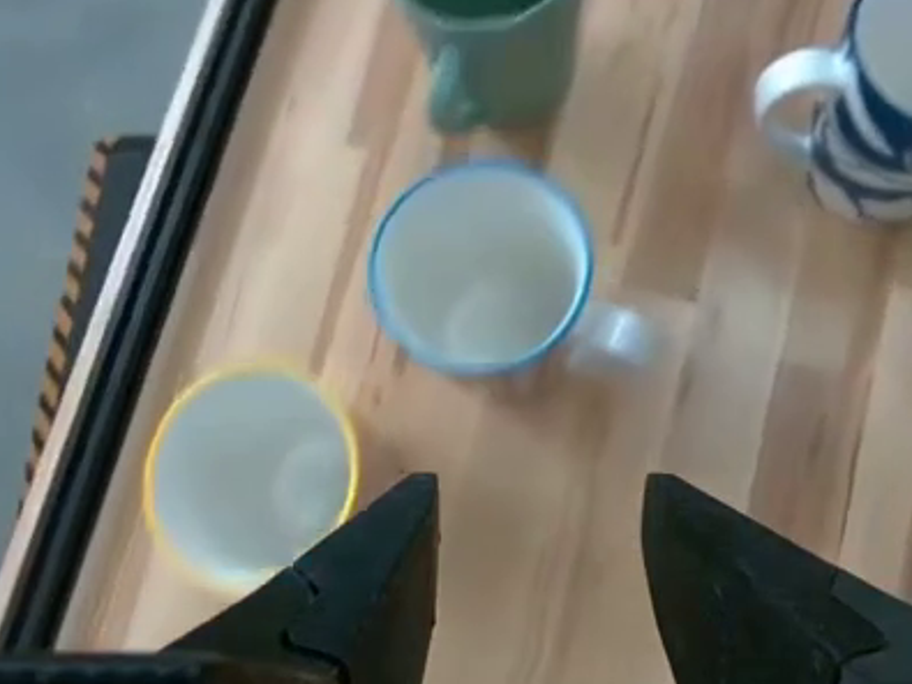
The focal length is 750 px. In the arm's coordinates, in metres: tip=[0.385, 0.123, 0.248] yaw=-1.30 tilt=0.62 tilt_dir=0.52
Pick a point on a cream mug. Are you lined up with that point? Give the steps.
Cream mug: at (250, 477)
Spot straight below the gripper: (599, 550)
Gap right in the picture ~ -0.135 m
Gap up in the picture ~ 0.027 m
Picture right, in the arm's axes = (cos(yaw), sin(yaw)) = (cos(-1.30), sin(-1.30)) = (0.267, -0.964)
Picture up, in the arm's axes = (-sin(yaw), cos(yaw)) = (0.964, 0.267)
Move = gap right * picture right + gap up * picture up = -0.135 * (0.267, -0.964) + 0.027 * (0.964, 0.267) = (-0.010, 0.137) m
New position = tip + move = (0.385, 0.123) + (-0.010, 0.137) = (0.375, 0.260) m
Distance to move = sqrt((-0.010)**2 + 0.137**2) = 0.137 m
Lined up (within 0.02 m)? 0.137 >= 0.02, so no
